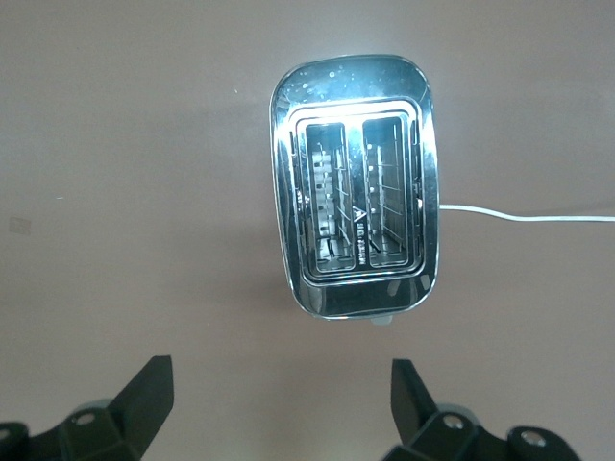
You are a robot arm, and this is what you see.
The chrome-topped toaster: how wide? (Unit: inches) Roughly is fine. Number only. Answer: 6
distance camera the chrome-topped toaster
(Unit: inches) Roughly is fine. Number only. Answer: 14
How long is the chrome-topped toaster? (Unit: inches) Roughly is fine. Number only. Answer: 10
